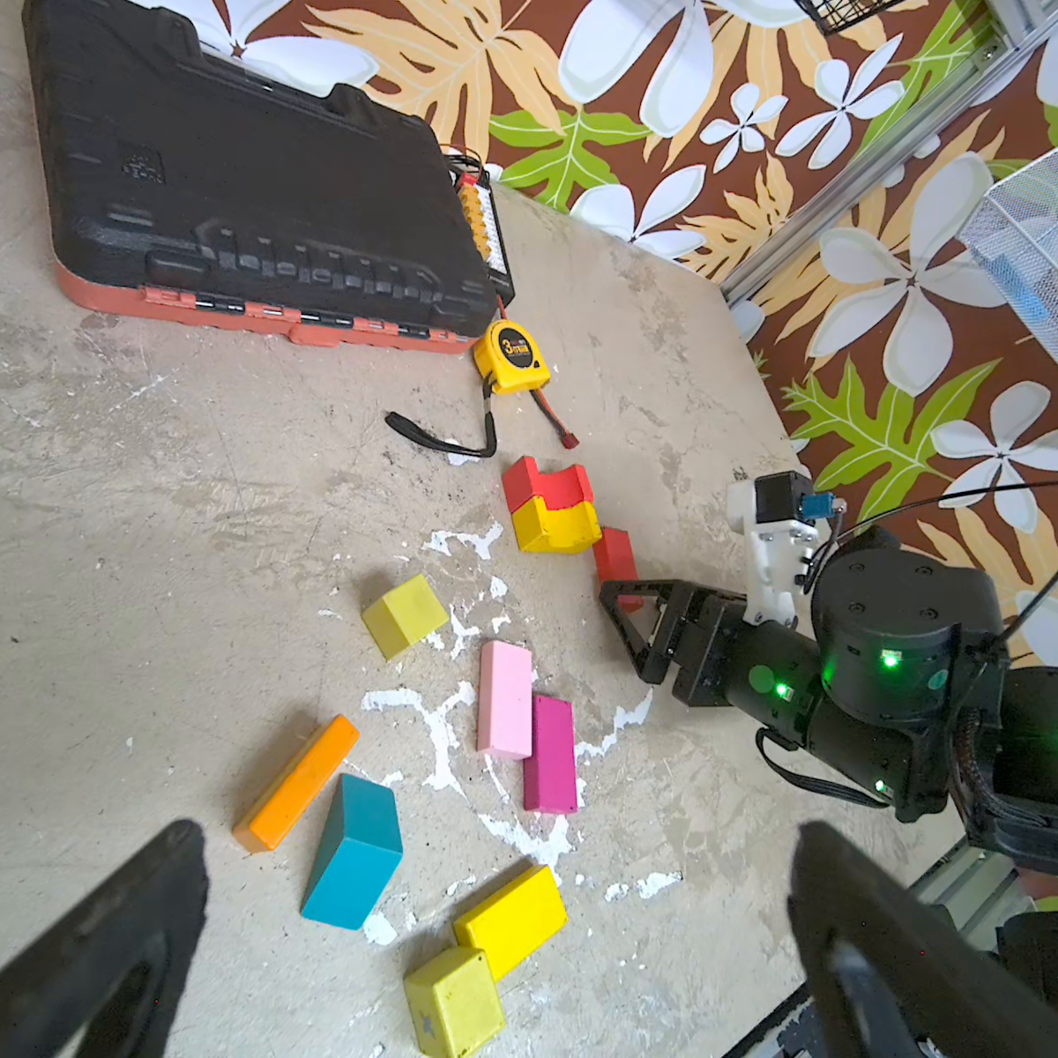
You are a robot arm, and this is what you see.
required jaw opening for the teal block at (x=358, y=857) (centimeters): 3.6
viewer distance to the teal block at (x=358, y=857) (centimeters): 26.1
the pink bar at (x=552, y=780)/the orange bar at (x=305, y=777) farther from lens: pink bar
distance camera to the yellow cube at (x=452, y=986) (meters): 0.258
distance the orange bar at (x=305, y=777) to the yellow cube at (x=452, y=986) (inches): 4.2
